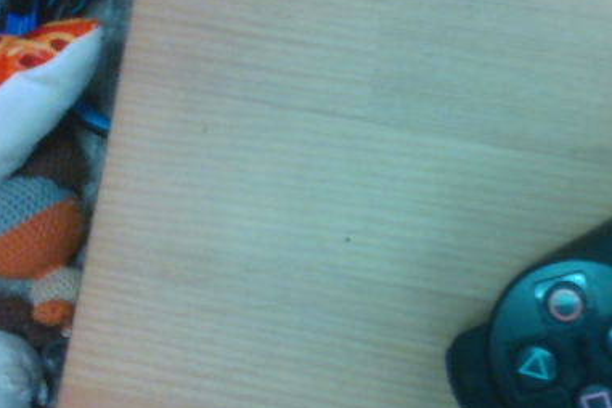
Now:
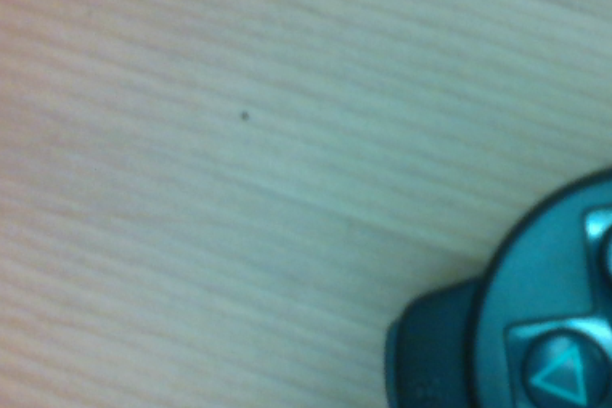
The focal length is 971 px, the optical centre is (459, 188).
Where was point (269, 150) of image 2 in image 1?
[364, 257]
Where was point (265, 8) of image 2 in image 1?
[349, 178]
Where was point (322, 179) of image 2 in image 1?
[395, 268]
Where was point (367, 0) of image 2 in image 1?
[405, 165]
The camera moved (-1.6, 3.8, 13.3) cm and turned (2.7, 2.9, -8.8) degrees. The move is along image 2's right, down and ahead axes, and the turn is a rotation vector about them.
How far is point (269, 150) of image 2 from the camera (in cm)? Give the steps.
Same point in image 1: (364, 257)
Lens distortion: small
Without the rotation = (364, 257) rotated by (-2.7, -2.9, 8.8) degrees = (301, 284)
Disparity in y = 284 - 150 = 134 px
Pixels from centre = 284 - 188 = 96 px
Depth = (focal length * move down - pixels from centre * move ahead) / disparity = (971 * 3.8 - 96 * 13.3) / 134 = (3689.8 - 1276.8) / 134 = 2413 / 134 = 18.0 cm
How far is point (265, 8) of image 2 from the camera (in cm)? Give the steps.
Same point in image 1: (349, 178)
Lens distortion: small
Without the rotation = (349, 178) rotated by (-2.7, -2.9, 8.8) degrees = (298, 203)
Disparity in y = 203 - 8 = 195 px
Pixels from centre = 203 - 188 = 15 px
Depth = (focal length * move down - pixels from centre * move ahead) / disparity = (971 * 3.8 - 15 * 13.3) / 195 = (3689.8 - 199.5) / 195 = 3490.3 / 195 = 17.9 cm
